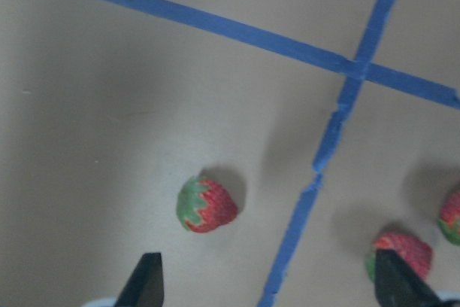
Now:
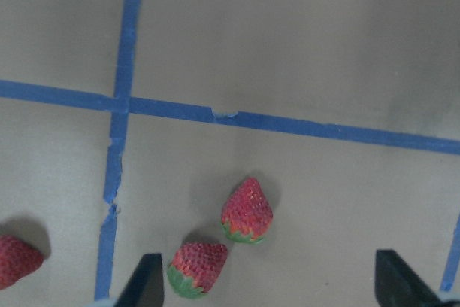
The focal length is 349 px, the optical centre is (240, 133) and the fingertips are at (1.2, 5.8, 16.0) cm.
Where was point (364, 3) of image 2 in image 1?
out of view
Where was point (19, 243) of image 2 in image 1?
[226, 191]
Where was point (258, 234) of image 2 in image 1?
out of view
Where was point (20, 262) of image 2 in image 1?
[225, 210]
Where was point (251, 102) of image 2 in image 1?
out of view
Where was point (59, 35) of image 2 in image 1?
out of view
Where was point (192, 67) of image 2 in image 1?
[447, 41]
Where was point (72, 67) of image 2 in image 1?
[319, 22]
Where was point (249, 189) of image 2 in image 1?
out of view
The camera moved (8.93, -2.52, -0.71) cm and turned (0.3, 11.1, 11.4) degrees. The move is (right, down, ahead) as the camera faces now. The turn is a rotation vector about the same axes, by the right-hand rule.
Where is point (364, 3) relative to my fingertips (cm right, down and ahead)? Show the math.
In image 1: out of view, so can't triangulate
Depth: about 21.1 cm
Right of the camera = (x - centre x) * depth / focal length = (364 - 240) * 21.1 / 349 = 7.5 cm
Down from the camera = (y - centre y) * depth / focal length = (3 - 133) * 21.1 / 349 = -7.9 cm
From the fingertips = (right, down, depth) - fingertips = (7.5, -7.9, 21.1) - (1.2, 5.8, 16.0) = (6.3, -13.7, 5.1) cm
Between the fingers? no
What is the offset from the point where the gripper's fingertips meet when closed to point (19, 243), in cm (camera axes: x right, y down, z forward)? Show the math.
In image 1: (226, 191)
Lens distortion: small
Corrected for the turn = (226, 191) rotated by (-0.3, -11.1, -11.4) degrees = (170, 203)
Shift in x = 170 - 19 = 151 px
Pixels from centre = 170 - 240 = -70 px
Depth = (focal length * move right - pixels from centre * move ahead) / shift = (349 * 8.93 - (-70) * (-0.71)) / 151 = (3116.57 - 49.7) / 151 = 3066.87 / 151 = 20.3 cm
Right of the camera = (x - centre x) * depth / focal length = (19 - 240) * 20.3 / 349 = -12.9 cm
Down from the camera = (y - centre y) * depth / focal length = (243 - 133) * 20.3 / 349 = 6.4 cm
From the fingertips = (right, down, depth) - fingertips = (-12.9, 6.4, 20.3) - (1.2, 5.8, 16.0) = (-14.1, 0.6, 4.3) cm
Between the fingers? no
